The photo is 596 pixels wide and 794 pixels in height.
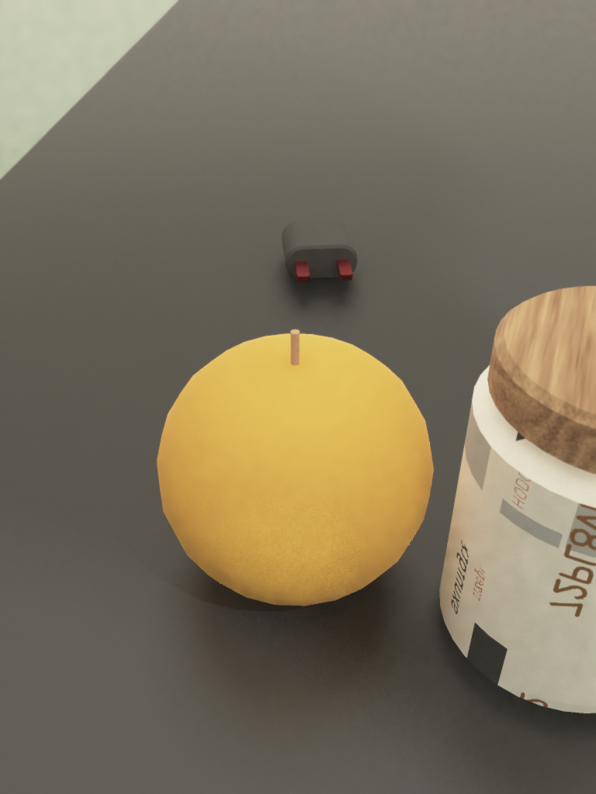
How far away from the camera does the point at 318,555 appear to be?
0.202 m

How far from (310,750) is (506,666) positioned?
5.7 cm

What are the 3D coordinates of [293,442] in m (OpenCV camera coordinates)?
(-0.001, 0.012, 0.198)

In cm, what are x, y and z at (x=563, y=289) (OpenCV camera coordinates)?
(6.9, -2.8, 20.1)

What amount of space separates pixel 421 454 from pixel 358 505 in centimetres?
2.8

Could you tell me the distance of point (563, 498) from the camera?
169mm

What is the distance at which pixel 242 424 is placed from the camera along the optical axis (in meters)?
0.202

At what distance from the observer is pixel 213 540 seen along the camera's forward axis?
207 millimetres

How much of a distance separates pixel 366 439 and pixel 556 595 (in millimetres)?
60

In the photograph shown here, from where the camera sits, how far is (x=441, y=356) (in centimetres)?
35.5

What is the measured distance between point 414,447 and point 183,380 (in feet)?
0.498

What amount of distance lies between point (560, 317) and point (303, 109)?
51.5 centimetres

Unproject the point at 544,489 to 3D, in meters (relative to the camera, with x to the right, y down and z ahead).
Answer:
(0.054, 0.020, 0.171)

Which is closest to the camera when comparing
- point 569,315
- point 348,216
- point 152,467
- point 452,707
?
point 569,315

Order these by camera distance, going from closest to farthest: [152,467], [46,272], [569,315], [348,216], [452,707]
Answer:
[569,315], [452,707], [152,467], [46,272], [348,216]

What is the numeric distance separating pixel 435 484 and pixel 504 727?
9.6 centimetres

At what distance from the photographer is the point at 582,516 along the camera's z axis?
16.8 centimetres

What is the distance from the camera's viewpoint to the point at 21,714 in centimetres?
21.3

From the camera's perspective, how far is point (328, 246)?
0.402 meters

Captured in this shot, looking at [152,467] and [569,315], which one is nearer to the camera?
[569,315]

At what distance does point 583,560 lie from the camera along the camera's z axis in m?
0.175

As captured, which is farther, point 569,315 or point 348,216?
point 348,216
